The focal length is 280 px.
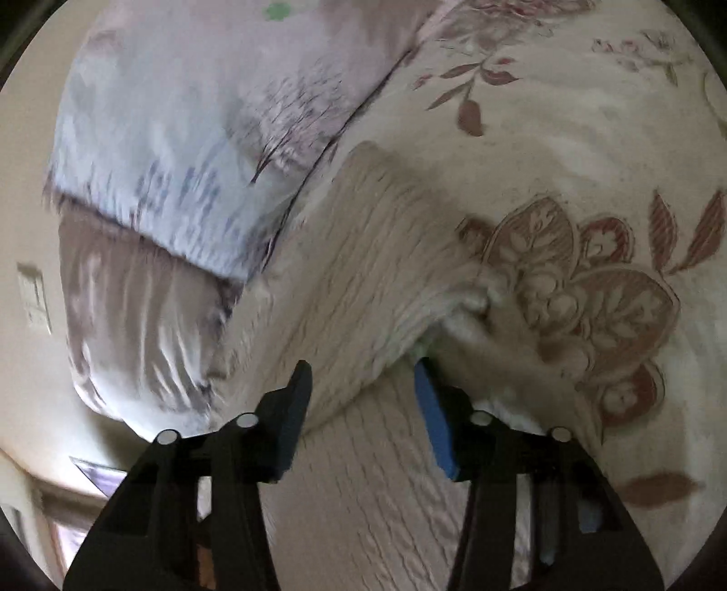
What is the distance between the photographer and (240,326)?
323 mm

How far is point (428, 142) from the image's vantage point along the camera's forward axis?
0.579ft

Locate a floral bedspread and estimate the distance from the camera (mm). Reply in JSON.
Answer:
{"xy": [591, 282], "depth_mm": 89}

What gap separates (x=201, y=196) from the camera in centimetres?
24.6

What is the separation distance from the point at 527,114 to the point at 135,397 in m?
0.579

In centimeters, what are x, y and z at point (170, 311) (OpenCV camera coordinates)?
(-25.7, 1.8, 31.0)

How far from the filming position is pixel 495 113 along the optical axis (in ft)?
0.450

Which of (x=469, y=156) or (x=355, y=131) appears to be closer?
(x=469, y=156)

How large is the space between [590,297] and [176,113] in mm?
334

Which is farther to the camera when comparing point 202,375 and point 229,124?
point 202,375

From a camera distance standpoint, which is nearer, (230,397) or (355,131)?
(355,131)

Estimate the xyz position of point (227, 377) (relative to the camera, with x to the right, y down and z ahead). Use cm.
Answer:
(-18.6, 11.1, 34.4)

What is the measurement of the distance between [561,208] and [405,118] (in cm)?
15.6

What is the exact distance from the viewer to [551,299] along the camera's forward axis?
10.1cm

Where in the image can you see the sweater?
(364, 282)

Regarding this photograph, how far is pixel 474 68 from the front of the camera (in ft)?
0.500

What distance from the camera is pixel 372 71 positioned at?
0.214m

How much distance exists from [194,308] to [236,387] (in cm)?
11.8

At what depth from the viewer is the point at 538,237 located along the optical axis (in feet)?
0.367
